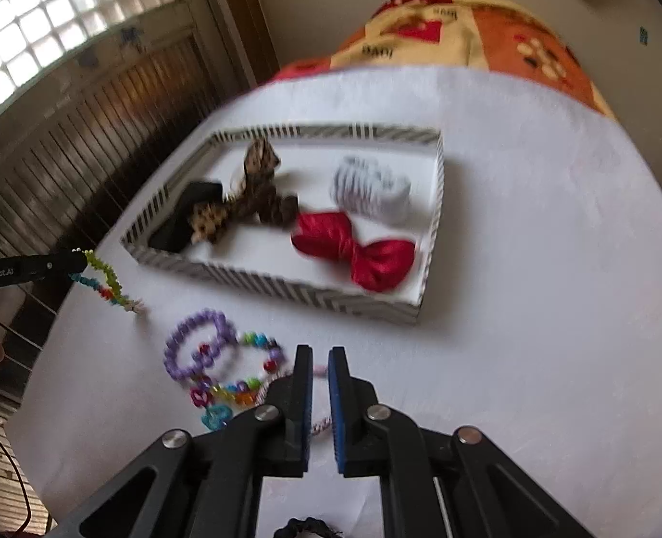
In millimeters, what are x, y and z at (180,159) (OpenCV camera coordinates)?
(-253, -189, 429)

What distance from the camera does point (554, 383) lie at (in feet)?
0.53

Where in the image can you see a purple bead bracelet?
(199, 340)

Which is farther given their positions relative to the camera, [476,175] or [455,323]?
[476,175]

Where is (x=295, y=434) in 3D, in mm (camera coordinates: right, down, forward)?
(-9, 45, 71)

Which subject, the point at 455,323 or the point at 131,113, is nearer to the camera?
the point at 455,323

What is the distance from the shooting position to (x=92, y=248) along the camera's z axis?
16.31 inches

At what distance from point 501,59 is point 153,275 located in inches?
23.27

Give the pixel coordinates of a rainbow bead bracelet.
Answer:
(237, 383)

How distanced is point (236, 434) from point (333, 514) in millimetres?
138

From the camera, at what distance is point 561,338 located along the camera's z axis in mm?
178

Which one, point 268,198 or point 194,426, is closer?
point 194,426

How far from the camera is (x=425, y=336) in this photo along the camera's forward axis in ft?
0.67

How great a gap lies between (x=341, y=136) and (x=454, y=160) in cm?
14.2

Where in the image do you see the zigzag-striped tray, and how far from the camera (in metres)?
(309, 296), 0.218 metres

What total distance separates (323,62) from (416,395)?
1.692 feet

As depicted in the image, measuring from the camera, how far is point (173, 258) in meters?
0.25

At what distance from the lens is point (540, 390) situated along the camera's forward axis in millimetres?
161

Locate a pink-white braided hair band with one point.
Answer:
(320, 424)

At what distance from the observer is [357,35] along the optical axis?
1.581 feet

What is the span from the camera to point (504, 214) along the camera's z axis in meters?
0.26
